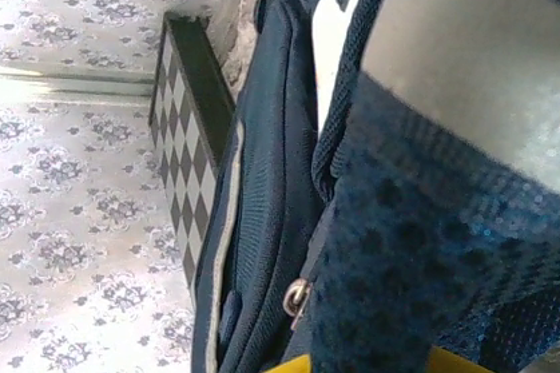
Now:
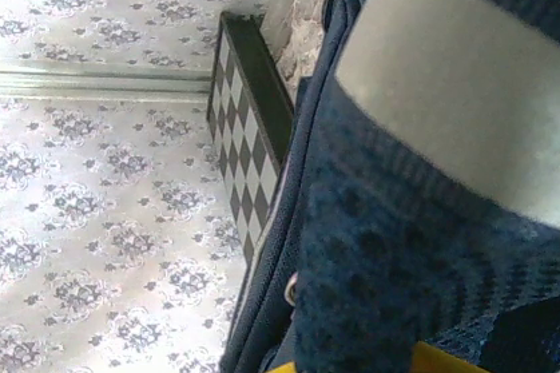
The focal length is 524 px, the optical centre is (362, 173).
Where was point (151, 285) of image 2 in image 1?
[82, 300]
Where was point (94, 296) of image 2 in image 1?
[16, 312]
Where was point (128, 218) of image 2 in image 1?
[59, 228]
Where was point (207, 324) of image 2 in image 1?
[143, 341]
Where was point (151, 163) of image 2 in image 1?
[86, 170]
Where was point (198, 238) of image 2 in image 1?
[136, 250]
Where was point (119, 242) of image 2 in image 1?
[47, 254]
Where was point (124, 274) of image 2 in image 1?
[52, 289]
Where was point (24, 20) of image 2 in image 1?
out of view
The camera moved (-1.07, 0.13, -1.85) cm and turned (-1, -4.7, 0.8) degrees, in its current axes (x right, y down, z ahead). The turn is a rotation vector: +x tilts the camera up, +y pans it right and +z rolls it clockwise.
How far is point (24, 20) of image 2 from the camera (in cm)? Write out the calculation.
Match in image 1: out of view, so can't triangulate
Estimated depth ≈ 62.7 cm
